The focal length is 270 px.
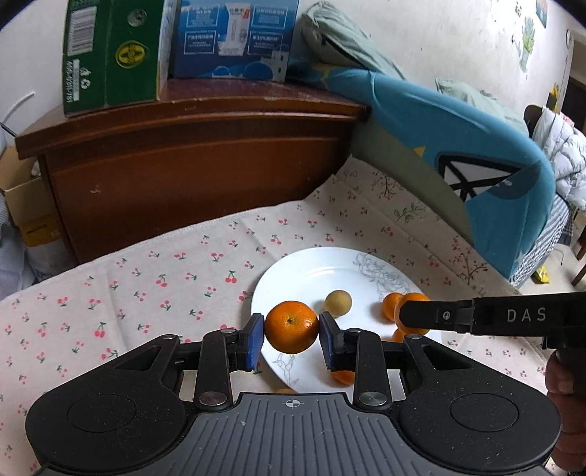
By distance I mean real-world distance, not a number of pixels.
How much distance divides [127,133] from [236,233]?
190 millimetres

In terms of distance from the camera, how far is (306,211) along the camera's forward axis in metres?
0.41

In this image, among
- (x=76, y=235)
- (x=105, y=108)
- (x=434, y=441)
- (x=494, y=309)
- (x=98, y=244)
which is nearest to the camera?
(x=434, y=441)

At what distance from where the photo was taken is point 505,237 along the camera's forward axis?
24.6 centimetres

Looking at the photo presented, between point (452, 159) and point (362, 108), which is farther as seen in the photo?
point (362, 108)

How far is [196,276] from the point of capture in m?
0.29

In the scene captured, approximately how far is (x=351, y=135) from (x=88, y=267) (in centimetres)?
43.2

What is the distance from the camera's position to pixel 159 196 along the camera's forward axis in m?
0.33

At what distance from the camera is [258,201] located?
1.371 ft

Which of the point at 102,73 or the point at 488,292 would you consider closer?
the point at 102,73

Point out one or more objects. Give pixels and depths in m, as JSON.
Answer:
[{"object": "mandarin", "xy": [291, 331], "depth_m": 0.138}]

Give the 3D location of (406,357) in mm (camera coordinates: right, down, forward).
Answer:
(40, 37, 86)

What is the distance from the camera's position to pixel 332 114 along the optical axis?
1.171 ft

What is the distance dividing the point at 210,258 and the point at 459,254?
30.9 cm

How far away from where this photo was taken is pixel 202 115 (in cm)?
27.3

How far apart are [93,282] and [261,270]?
0.20m

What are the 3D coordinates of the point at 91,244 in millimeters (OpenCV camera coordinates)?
(-285, -11, 310)

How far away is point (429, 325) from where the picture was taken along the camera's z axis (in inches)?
5.80
